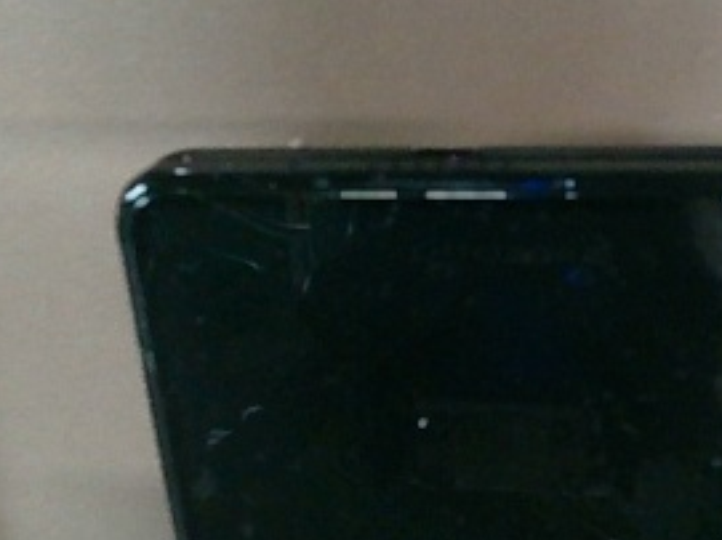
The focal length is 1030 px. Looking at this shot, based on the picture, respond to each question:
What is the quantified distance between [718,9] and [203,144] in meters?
0.075

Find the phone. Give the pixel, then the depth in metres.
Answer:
(464,453), 0.123 metres

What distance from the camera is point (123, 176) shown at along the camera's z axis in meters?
0.159

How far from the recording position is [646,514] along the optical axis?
0.121m

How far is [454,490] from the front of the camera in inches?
4.94

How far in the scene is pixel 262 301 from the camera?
12.2 cm

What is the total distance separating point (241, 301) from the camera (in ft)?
0.402

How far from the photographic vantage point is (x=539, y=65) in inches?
5.52

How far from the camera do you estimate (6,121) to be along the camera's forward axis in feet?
0.525

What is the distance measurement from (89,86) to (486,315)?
7.2 centimetres

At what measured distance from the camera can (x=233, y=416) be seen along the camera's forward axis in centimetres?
12.9

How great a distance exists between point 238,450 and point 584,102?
0.065 meters

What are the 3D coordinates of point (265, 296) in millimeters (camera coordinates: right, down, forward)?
(-10, 3, 122)

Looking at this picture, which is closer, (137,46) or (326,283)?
(326,283)

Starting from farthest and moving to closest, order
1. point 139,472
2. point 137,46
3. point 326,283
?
point 139,472 > point 137,46 > point 326,283

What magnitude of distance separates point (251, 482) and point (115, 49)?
6.4 centimetres

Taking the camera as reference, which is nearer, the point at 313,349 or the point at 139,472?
the point at 313,349

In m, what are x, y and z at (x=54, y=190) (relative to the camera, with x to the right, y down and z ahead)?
(-0.044, -0.012, 0.162)
